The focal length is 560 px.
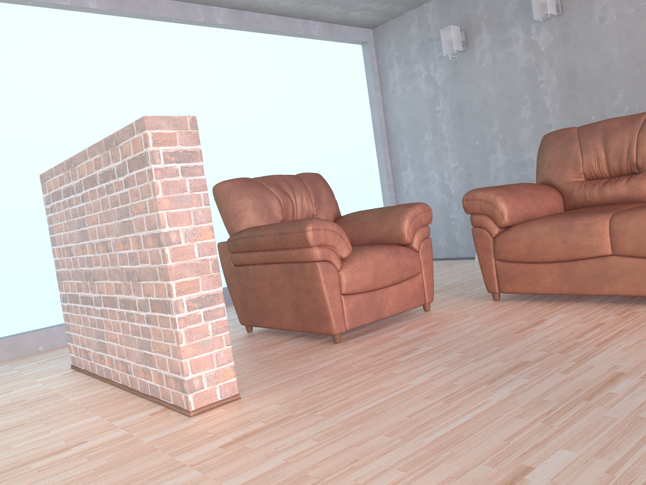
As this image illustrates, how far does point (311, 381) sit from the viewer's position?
2.19 meters

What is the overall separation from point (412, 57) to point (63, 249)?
3.95m

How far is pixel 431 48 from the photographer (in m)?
5.35

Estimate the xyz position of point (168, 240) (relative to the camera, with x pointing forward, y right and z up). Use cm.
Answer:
(195, -54, 1)

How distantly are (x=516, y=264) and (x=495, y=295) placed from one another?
243 millimetres

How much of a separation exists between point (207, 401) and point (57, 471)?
20.7 inches

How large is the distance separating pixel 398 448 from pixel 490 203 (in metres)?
1.94

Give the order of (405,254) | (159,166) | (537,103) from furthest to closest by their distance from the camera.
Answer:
(537,103), (405,254), (159,166)

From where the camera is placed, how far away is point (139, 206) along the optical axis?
80.6 inches

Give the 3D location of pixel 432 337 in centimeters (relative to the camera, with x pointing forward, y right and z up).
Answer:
(259, 51, -44)

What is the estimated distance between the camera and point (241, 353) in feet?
9.26

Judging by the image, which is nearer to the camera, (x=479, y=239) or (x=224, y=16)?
(x=479, y=239)

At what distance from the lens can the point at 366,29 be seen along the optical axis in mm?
5822

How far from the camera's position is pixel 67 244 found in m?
2.78

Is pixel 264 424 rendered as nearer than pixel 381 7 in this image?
Yes

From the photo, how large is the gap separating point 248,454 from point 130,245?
3.23ft

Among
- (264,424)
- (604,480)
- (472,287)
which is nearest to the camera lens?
(604,480)

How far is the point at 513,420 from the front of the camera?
1553mm

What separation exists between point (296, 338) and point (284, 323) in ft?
0.33

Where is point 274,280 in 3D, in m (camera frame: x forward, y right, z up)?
(2.94, -0.26, -0.20)

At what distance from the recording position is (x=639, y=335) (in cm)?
217

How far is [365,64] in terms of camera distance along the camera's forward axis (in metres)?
5.90

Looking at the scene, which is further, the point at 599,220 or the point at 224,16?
the point at 224,16
